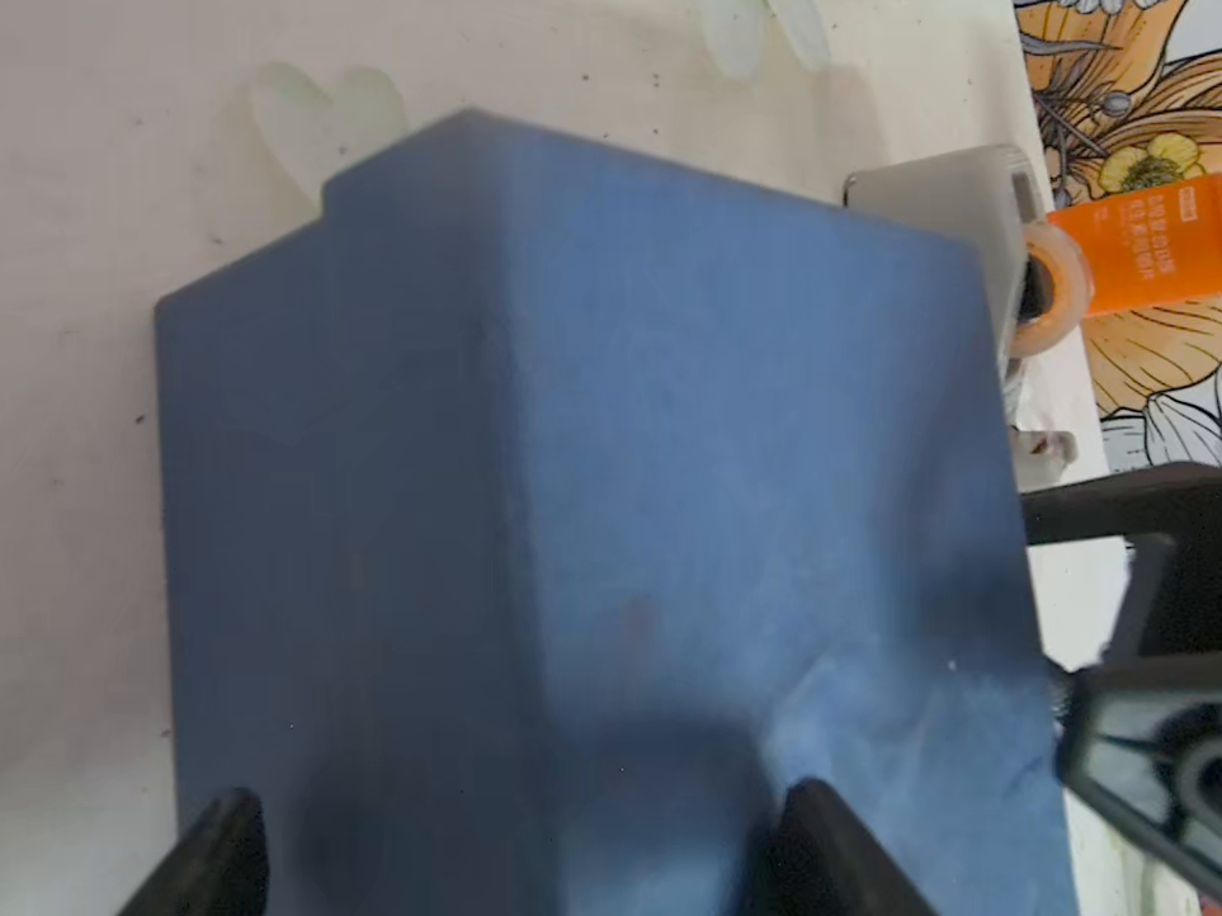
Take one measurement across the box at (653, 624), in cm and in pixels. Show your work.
Actual span: about 14.1 cm
Endpoints: (172, 683), (1029, 579)
Span in the image = sqrt((1029 - 172)^2 + (683 - 579)^2) = 863 px
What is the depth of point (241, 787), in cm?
10.4
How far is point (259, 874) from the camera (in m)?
0.096
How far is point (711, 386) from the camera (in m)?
0.094
